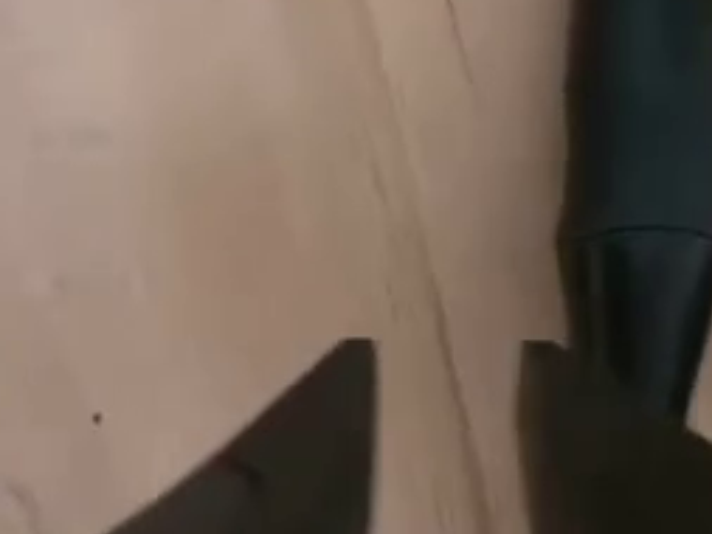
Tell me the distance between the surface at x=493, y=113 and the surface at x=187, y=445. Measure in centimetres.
8.1 centimetres.
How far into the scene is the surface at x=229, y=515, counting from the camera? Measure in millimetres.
64 millimetres.
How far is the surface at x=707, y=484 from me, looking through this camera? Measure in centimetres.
7.1 centimetres.
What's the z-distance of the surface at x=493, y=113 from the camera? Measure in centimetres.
16.4 centimetres.
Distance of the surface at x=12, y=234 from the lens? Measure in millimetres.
157 millimetres.
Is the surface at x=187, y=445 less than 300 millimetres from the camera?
Yep.
